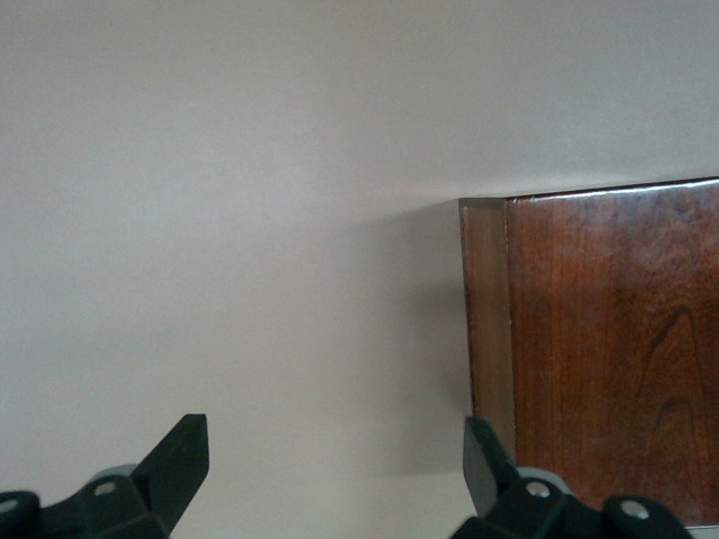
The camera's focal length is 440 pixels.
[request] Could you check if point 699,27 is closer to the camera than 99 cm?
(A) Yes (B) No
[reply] A
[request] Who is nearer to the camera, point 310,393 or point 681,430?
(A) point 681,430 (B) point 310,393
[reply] A
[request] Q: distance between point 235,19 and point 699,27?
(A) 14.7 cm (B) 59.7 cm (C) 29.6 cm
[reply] B
